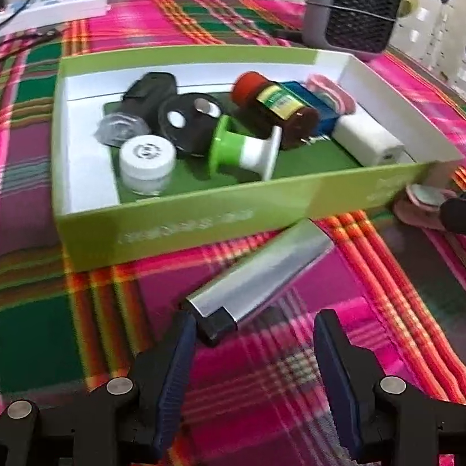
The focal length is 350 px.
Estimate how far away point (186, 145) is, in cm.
17.7
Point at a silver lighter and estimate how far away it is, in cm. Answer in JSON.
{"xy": [259, 275], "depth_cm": 14.2}
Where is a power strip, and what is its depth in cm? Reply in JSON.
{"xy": [28, 17], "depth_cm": 28.7}
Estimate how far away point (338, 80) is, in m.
0.291
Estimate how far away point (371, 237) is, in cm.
18.2
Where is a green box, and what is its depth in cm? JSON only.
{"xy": [253, 214], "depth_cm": 15.0}
